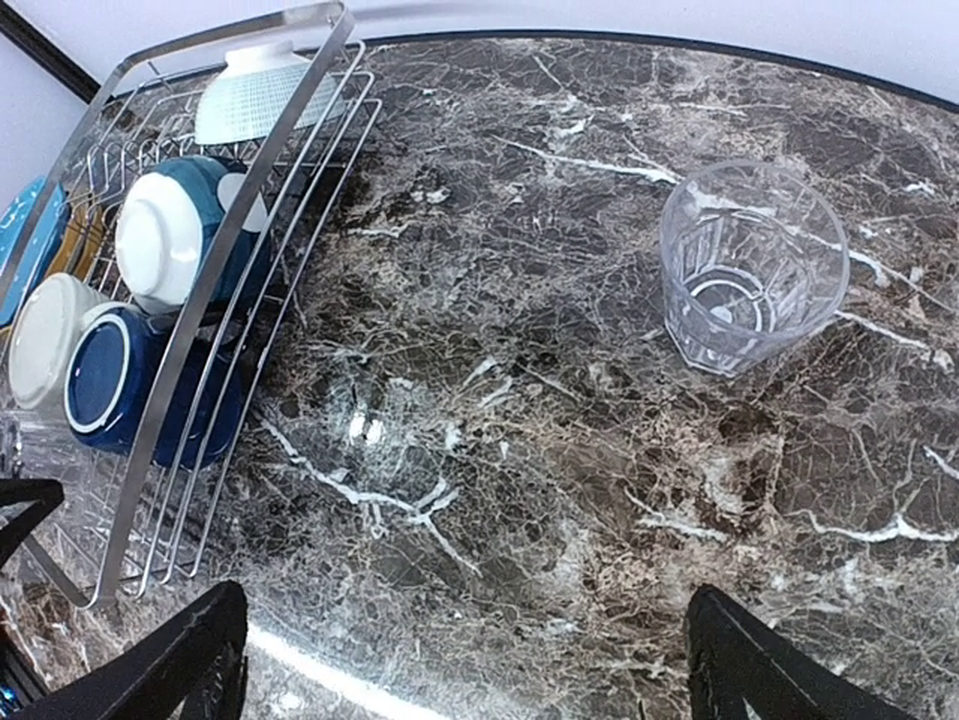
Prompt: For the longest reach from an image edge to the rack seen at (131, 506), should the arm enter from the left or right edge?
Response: right

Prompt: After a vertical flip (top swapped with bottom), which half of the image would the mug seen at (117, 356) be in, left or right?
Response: left

